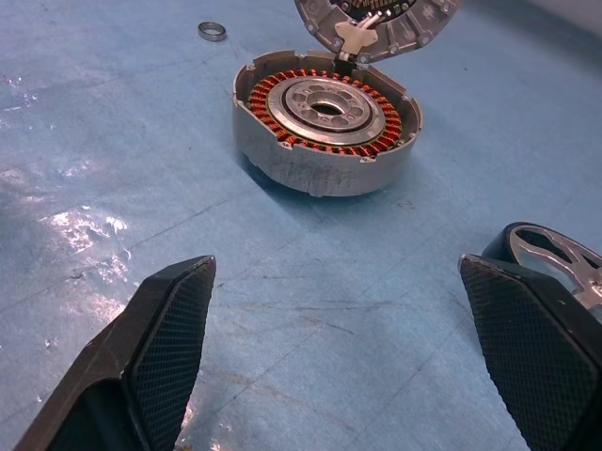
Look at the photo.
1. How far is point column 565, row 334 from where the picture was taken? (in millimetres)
64 millimetres
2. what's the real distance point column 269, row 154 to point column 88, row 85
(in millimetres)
130 millimetres
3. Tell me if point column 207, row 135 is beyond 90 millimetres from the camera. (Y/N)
Y
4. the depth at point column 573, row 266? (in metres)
0.157 metres
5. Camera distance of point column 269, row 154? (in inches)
6.9 inches
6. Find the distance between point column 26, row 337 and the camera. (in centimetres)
12.6 centimetres
